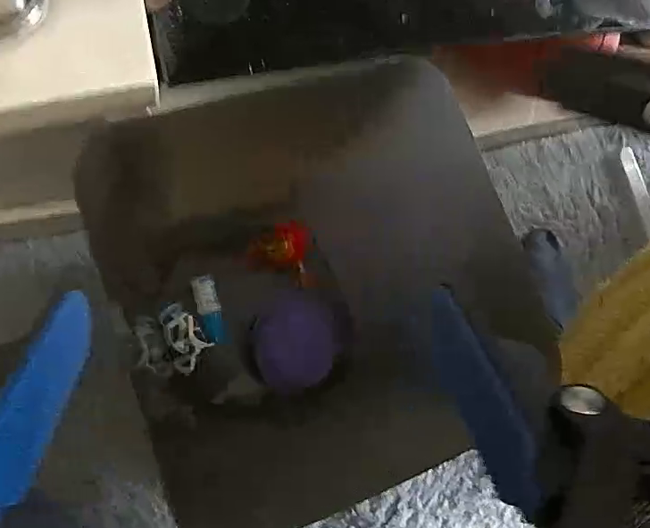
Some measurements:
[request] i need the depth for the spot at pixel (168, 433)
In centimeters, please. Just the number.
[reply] 20.8
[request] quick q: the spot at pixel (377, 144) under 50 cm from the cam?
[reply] yep
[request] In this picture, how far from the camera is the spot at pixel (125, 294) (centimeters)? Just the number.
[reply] 21.3
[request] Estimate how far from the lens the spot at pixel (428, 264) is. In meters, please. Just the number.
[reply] 0.251
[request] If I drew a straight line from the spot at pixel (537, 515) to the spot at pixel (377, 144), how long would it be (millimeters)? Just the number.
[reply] 209
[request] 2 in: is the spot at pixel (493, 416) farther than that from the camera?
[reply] yep
